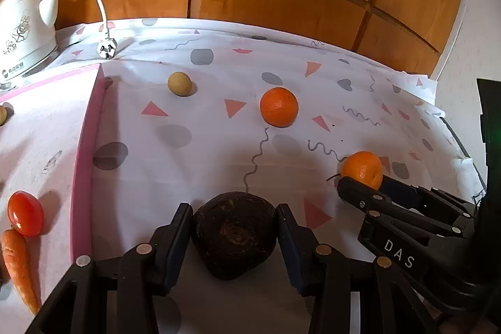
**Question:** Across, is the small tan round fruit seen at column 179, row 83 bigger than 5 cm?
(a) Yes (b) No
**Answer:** b

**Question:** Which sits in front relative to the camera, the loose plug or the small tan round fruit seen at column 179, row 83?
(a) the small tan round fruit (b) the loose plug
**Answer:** a

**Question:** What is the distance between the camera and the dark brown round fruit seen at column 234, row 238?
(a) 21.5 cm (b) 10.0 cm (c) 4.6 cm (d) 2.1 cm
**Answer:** b

